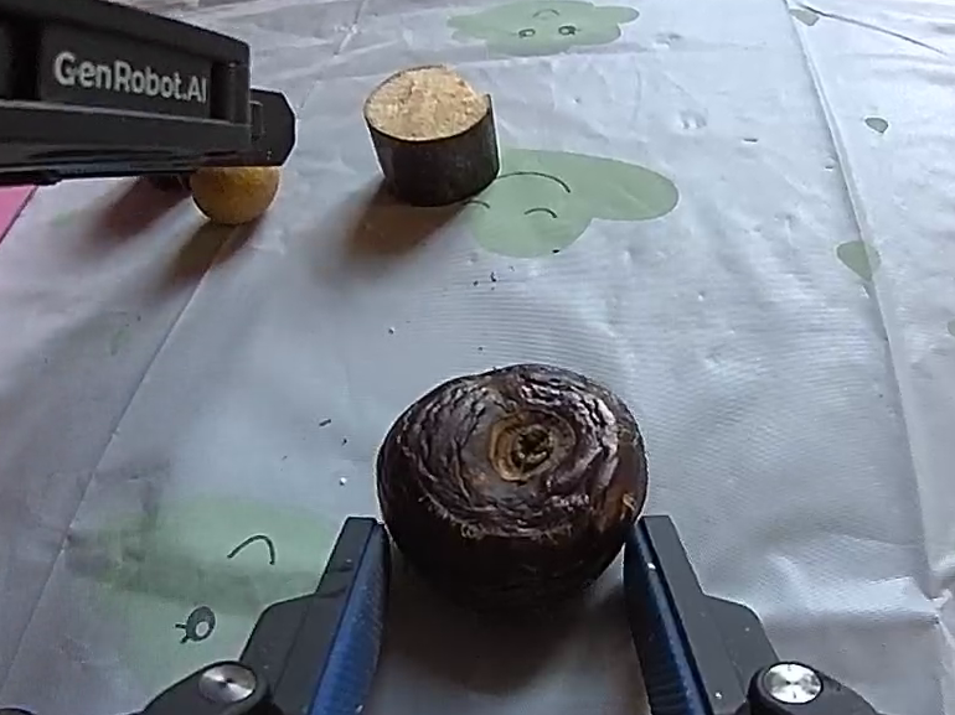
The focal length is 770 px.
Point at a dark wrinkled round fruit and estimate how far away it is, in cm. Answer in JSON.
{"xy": [512, 477], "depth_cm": 11.4}
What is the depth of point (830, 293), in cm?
16.2
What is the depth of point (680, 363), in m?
0.154
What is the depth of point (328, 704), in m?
0.078
